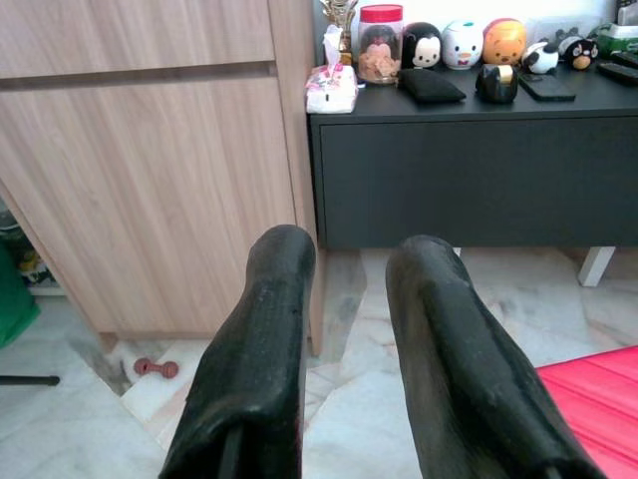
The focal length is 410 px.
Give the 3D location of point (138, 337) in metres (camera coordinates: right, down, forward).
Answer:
(-0.472, 0.261, 1.038)

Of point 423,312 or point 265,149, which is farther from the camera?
point 265,149

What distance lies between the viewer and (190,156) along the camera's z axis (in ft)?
2.233

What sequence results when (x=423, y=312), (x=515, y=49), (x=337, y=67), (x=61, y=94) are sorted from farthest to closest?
1. (x=515, y=49)
2. (x=337, y=67)
3. (x=61, y=94)
4. (x=423, y=312)

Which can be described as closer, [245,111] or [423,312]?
[423,312]

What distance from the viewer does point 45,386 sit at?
3.197 ft

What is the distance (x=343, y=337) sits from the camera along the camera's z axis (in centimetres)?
104.4

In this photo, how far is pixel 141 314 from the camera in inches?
37.12

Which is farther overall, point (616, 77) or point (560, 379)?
point (616, 77)

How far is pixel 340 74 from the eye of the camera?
801 millimetres

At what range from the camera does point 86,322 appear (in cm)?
96.8

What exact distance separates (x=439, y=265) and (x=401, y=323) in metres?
0.017

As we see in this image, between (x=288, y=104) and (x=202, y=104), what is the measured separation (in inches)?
5.18

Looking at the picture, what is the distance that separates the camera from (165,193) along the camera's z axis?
28.71 inches

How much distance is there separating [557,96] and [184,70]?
0.700m

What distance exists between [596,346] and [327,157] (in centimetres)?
78.4

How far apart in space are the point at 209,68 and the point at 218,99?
4.4cm

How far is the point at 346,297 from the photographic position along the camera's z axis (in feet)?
3.769

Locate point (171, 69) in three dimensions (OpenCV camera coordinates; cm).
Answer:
(-22.1, -24.5, 59.7)

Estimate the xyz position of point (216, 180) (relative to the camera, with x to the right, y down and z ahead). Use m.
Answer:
(-0.183, -0.097, 0.706)

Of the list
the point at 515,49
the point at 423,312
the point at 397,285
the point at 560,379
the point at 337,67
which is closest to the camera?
the point at 423,312

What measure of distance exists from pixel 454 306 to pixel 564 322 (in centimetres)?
114.6

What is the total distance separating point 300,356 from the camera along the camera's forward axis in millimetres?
65
